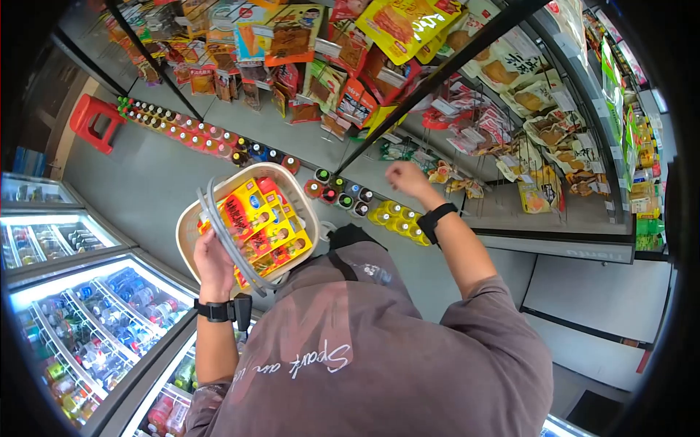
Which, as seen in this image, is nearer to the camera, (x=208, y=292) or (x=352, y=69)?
(x=208, y=292)

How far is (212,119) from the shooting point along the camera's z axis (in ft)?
3.66

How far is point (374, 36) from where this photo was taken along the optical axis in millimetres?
416

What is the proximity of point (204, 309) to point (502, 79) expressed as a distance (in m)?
0.89

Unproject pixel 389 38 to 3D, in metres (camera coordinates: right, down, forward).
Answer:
(0.111, -0.409, 0.397)

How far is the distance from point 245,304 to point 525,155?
1032 millimetres

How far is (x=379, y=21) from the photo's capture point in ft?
1.23

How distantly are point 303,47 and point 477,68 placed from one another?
552mm

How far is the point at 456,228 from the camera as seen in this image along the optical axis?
1.268 feet

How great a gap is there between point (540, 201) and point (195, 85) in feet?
6.84

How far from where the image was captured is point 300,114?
1.16 meters

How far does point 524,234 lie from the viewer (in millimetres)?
922

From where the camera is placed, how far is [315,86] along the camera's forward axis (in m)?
0.85

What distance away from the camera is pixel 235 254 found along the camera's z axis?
410 millimetres

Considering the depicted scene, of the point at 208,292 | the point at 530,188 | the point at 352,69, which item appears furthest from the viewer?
the point at 530,188

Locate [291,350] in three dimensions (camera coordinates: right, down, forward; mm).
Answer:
(-68, 186, 256)

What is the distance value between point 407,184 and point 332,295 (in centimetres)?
28.1

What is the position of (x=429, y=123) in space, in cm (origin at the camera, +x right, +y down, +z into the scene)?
(33.1, -34.0, 75.8)

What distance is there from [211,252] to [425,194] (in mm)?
429

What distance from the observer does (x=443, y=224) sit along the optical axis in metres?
0.41

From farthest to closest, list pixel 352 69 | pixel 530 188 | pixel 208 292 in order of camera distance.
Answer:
pixel 530 188, pixel 352 69, pixel 208 292
